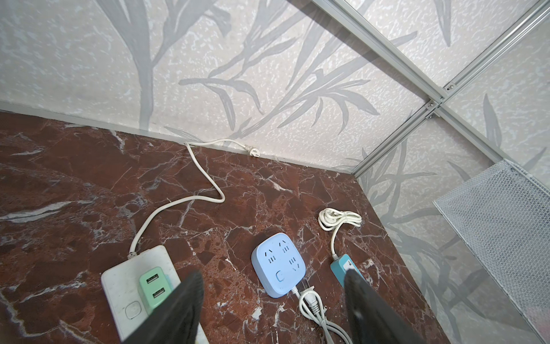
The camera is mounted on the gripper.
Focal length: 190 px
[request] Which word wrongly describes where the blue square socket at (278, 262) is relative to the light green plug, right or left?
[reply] left
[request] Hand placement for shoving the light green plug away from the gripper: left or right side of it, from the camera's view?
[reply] right
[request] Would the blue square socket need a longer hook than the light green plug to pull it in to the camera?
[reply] yes
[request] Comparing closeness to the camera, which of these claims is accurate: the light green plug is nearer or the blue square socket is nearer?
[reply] the light green plug is nearer
